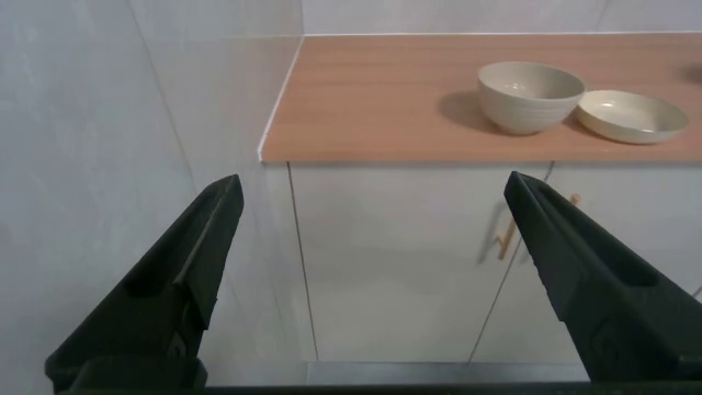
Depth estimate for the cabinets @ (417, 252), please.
roughly 64 centimetres
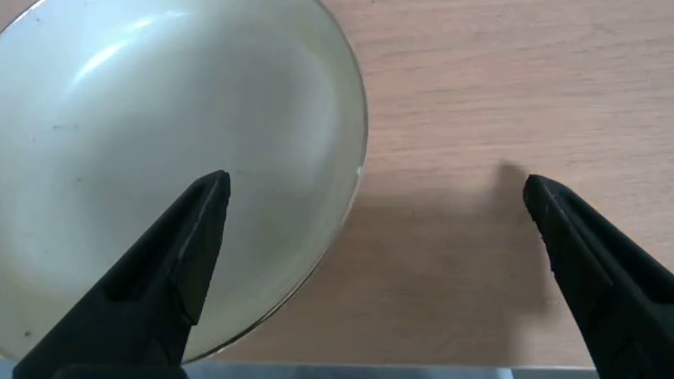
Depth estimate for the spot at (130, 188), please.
roughly 17 centimetres
